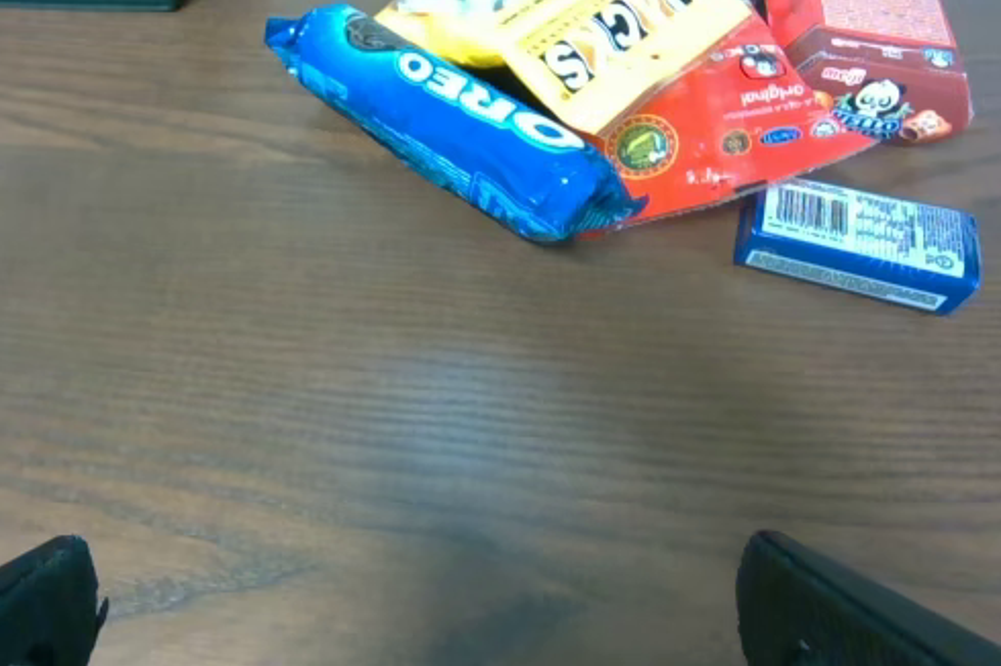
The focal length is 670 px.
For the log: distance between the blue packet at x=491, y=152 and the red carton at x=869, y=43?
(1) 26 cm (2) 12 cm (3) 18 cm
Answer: (3)
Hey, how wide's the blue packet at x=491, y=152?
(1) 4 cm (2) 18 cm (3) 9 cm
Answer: (1)
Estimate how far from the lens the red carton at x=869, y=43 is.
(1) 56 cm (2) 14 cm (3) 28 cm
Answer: (3)
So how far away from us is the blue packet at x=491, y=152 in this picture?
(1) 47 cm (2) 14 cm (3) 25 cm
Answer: (3)
